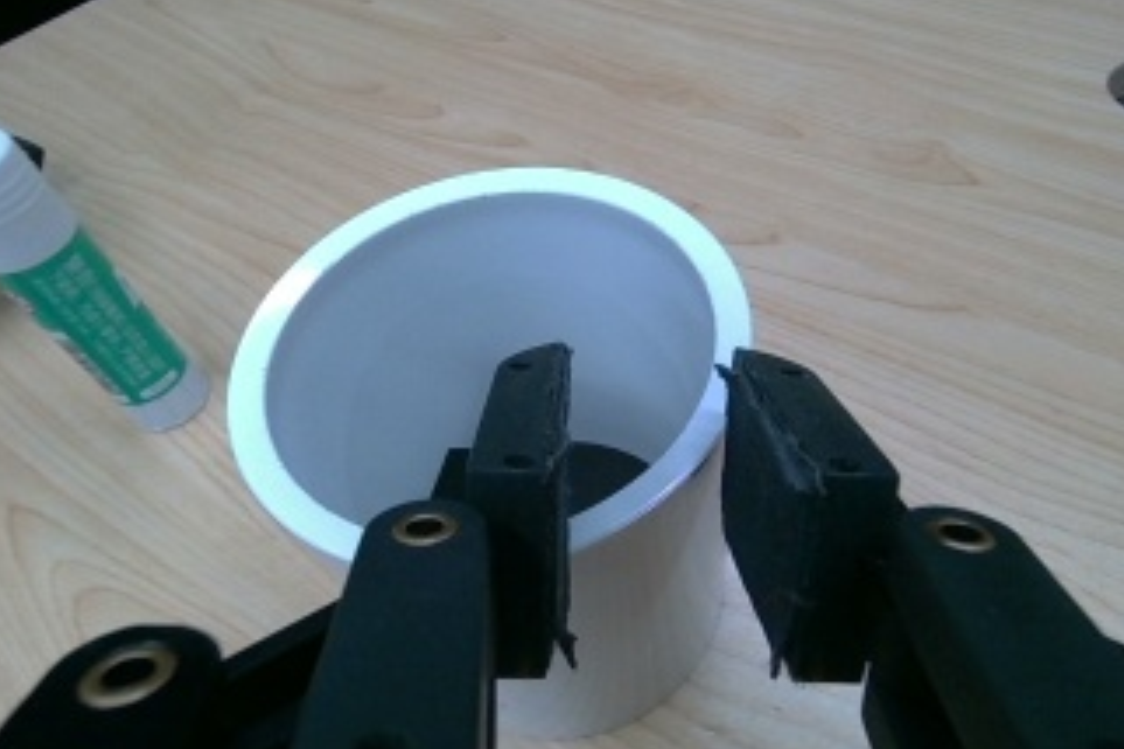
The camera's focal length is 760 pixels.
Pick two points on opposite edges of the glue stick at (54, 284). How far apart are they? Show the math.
Physical size ≈ 2.3 cm
Endpoints: (28, 310), (93, 246)
Apparent size = √((93 − 28)² + (310 − 246)²) = 91 px
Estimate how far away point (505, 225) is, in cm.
14.8
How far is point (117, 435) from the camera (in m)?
0.246
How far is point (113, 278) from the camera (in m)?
0.211
